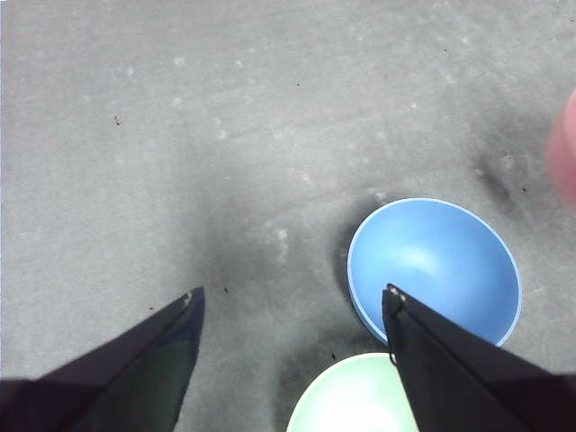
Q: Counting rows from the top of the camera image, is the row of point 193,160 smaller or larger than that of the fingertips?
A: smaller
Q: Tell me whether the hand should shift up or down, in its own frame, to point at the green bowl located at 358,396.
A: down
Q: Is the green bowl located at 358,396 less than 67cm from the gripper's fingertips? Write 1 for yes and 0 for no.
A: 1
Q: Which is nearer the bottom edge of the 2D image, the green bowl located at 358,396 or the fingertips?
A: the green bowl located at 358,396
